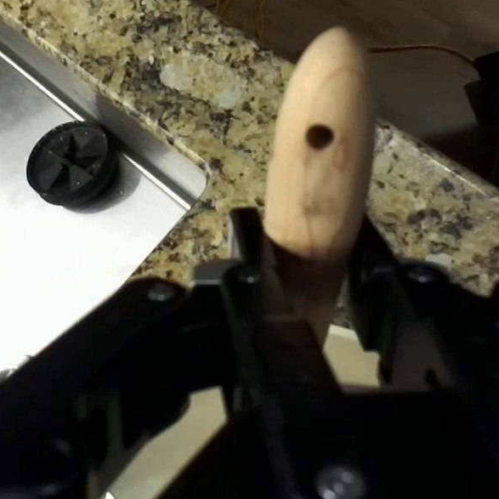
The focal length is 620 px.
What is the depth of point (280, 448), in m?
0.074
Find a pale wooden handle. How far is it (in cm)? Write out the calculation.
Location: (325, 136)
Edges: (298, 297), (343, 29)
Size in pixels = √((343 − 298)² + (297 − 29)²) = 272 px
Actual size ≈ 6.4 cm
Depth = focal length × actual size ÷ size in pixels = 620 × 6.4 ÷ 272 = 14.6 cm
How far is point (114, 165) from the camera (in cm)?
56.7
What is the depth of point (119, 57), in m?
0.433
